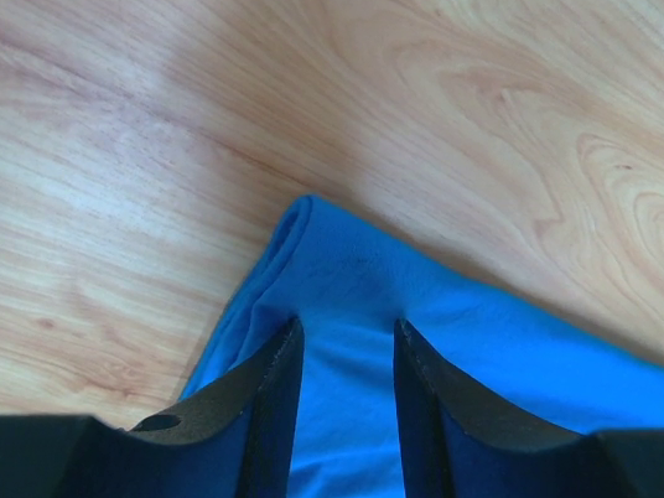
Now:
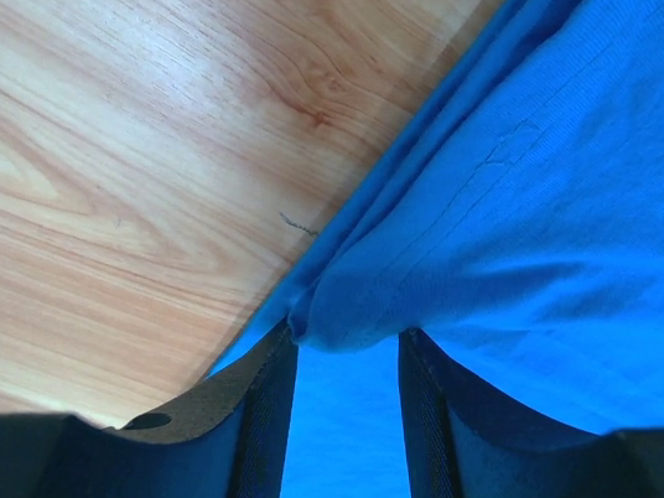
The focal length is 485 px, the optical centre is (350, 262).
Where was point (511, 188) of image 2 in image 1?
hidden
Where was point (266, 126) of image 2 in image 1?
[90, 401]
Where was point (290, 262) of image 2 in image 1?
hidden
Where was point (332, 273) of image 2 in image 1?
hidden
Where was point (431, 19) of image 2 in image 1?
[184, 332]
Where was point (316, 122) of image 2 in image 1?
[125, 394]
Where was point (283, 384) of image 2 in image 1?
on the gripper
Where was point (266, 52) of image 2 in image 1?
[80, 362]
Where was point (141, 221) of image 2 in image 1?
hidden
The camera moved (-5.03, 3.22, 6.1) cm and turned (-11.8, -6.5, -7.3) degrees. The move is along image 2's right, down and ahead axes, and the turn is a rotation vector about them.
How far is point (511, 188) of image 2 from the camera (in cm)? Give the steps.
Same point in image 1: hidden, so can't triangulate
Depth ≈ 11.5 cm
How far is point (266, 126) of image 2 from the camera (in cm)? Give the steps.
Same point in image 1: (90, 401)
Lens distortion: small
With the camera's turn undone = (90, 401) rotated by (11.8, 6.5, 7.3) degrees = (155, 266)
Shift in y = 266 − 126 = 140 px
Pixels from centre = 266 − 262 = 4 px
Depth = (focal length × move down − pixels from centre × move ahead) / shift = (485 × 3.22 − 4 × 6.1) / 140 = (1561.7 − 24.4) / 140 = 1537.3 / 140 = 11.0 cm
